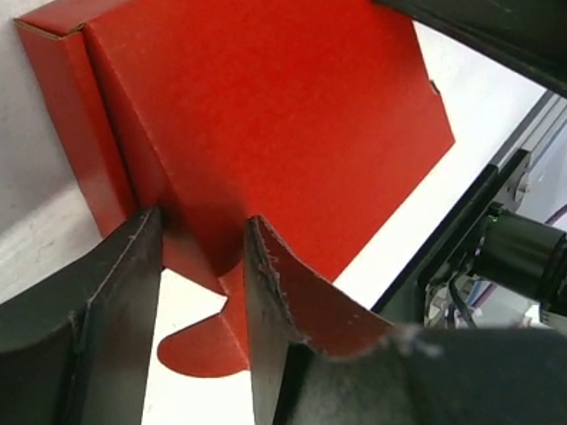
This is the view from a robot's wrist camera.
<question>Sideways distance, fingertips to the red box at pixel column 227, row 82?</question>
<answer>right: 0.7 centimetres</answer>
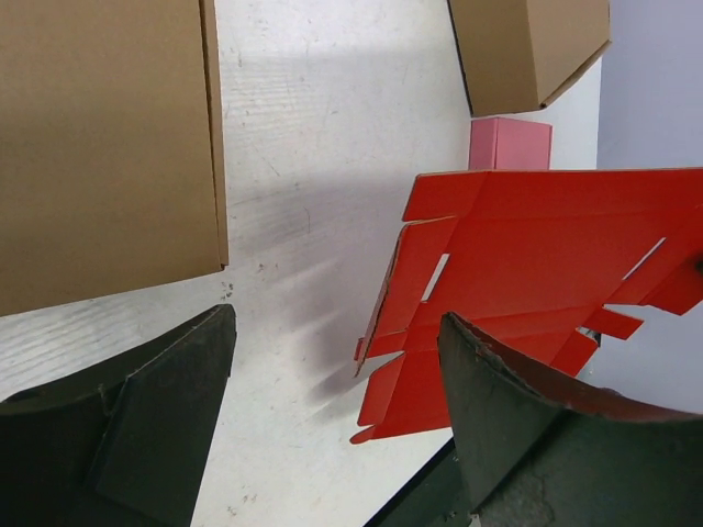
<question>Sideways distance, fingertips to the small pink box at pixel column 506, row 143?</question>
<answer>right: 15.1 centimetres</answer>
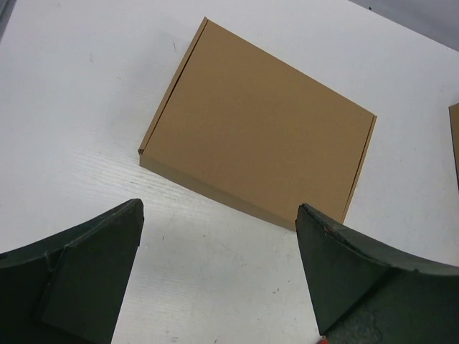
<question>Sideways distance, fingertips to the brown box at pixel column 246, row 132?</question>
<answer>right: 2.4 centimetres</answer>
